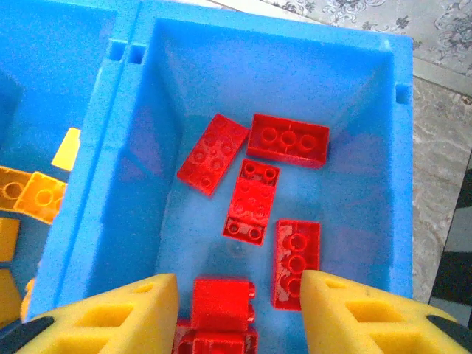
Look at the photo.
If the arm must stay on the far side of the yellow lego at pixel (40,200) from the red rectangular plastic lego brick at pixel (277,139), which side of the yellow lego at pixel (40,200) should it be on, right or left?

left

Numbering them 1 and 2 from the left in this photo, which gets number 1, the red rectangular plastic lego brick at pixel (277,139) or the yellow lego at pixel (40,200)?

the yellow lego

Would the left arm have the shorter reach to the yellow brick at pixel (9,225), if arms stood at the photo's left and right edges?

yes

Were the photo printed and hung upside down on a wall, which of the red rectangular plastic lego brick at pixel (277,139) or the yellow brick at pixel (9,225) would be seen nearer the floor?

the red rectangular plastic lego brick

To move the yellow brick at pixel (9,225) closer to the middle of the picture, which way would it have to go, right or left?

right

